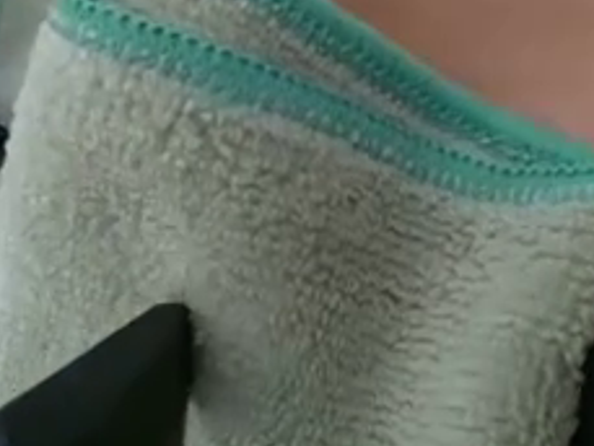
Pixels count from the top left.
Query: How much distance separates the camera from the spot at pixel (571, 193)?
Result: 9.7 cm
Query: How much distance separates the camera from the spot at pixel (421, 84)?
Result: 11.0 cm
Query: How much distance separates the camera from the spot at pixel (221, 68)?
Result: 11.3 cm
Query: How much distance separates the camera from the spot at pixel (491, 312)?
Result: 9.9 cm
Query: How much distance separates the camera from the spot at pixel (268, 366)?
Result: 11.2 cm
